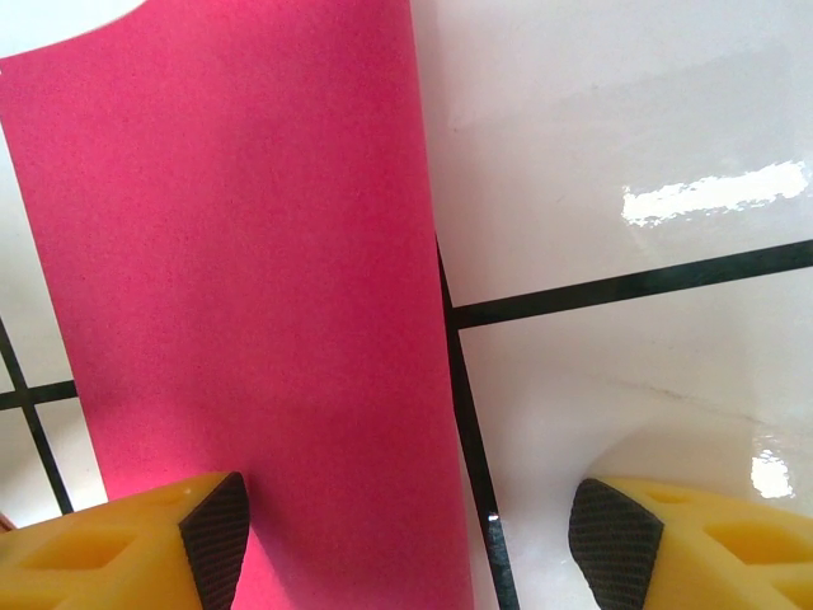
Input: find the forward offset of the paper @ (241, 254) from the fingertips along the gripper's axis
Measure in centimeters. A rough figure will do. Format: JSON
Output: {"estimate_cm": 2}
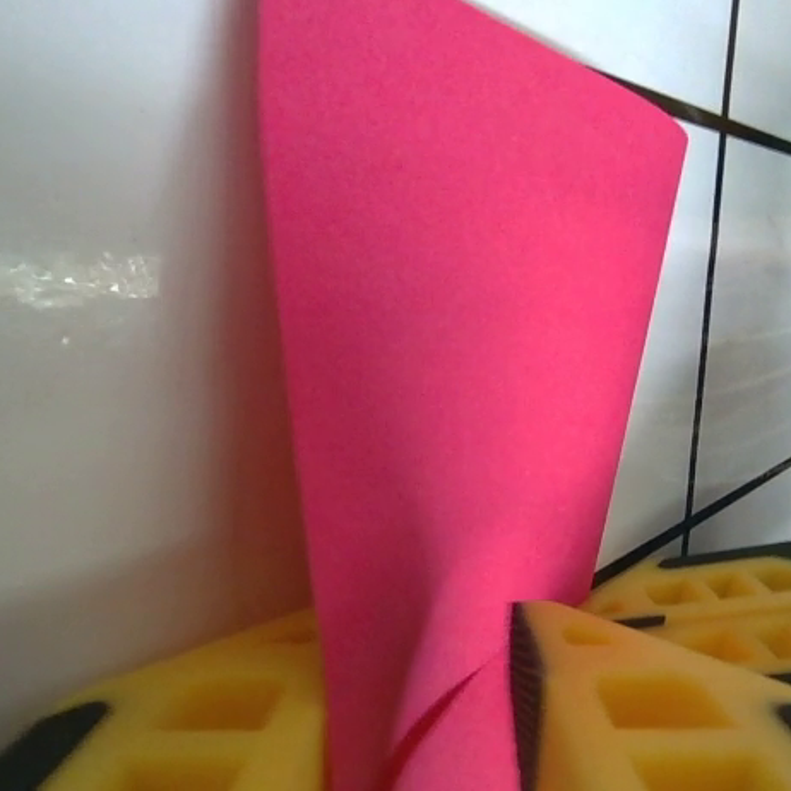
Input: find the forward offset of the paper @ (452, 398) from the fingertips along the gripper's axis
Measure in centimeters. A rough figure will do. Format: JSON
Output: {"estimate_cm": 2}
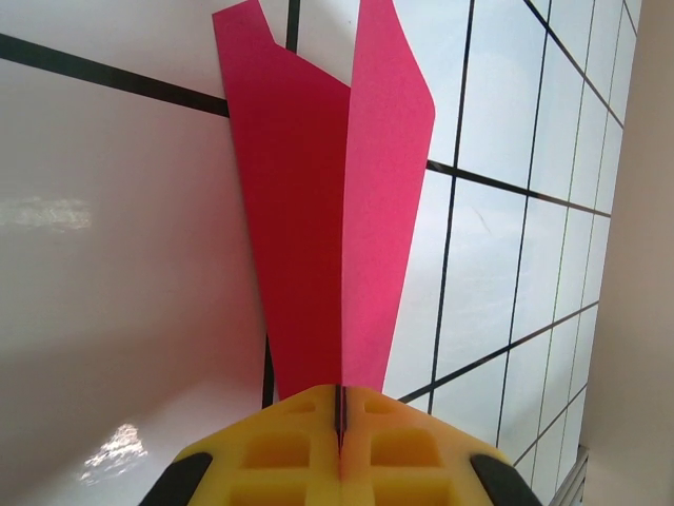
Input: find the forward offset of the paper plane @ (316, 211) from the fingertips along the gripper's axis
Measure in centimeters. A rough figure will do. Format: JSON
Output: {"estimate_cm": 4}
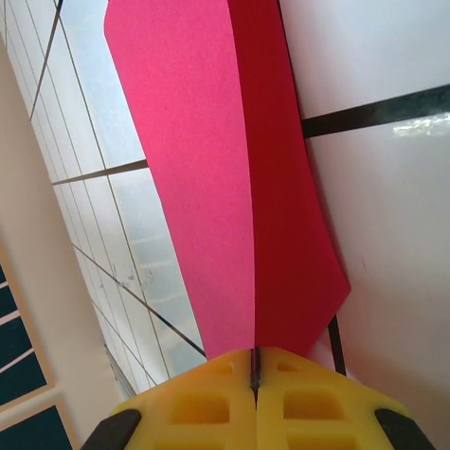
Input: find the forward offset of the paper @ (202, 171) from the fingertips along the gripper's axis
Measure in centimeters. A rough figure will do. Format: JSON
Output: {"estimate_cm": 4}
